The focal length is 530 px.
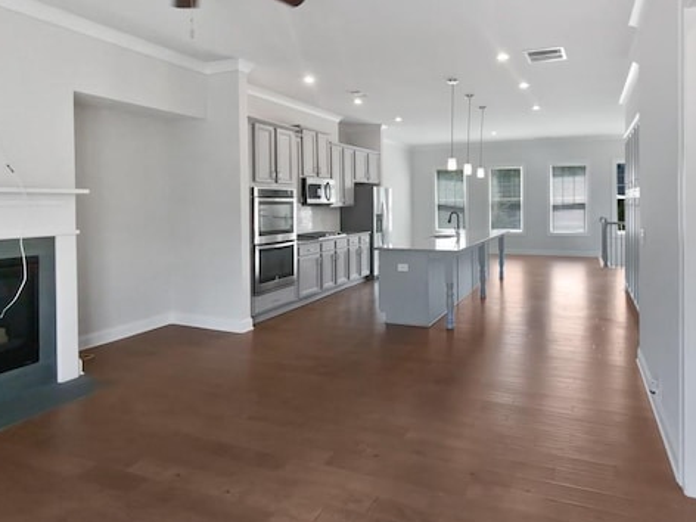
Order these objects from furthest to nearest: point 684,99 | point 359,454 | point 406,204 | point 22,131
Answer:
point 406,204, point 22,131, point 359,454, point 684,99

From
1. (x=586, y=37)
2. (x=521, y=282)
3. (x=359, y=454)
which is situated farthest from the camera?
(x=521, y=282)

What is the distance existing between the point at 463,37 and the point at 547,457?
3.53 m

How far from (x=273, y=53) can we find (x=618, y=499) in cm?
450

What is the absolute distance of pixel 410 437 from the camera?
307 centimetres

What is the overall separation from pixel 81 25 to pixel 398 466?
4.03 metres

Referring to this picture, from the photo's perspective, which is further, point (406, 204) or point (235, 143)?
point (406, 204)

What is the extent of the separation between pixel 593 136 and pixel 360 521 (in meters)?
11.7

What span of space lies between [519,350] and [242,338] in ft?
8.78

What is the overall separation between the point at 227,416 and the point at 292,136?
432 cm

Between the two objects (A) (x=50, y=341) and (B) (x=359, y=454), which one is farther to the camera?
(A) (x=50, y=341)

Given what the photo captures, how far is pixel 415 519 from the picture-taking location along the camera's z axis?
7.44 feet

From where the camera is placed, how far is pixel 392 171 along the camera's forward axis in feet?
41.1

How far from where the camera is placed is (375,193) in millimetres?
8974

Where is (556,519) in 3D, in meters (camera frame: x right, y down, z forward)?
(0.87, 1.09, 2.27)

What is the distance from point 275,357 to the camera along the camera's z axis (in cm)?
470

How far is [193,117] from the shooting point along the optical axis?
544 cm

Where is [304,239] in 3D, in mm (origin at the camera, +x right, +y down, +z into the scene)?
(-600, -294, 7266)

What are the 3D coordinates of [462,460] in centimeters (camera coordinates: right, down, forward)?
(59, 104, 279)

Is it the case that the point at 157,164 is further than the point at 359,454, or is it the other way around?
the point at 157,164

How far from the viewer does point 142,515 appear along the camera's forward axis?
7.54ft

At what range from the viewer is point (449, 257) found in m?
5.79

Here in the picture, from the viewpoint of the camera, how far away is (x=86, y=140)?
4940 millimetres
